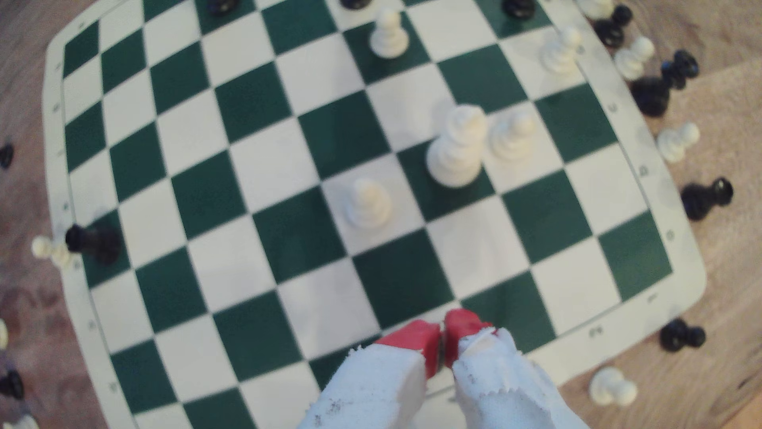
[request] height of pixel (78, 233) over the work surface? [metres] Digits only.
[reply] 0.034
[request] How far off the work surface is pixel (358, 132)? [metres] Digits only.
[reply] 0.000
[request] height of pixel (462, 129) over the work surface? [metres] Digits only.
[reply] 0.035
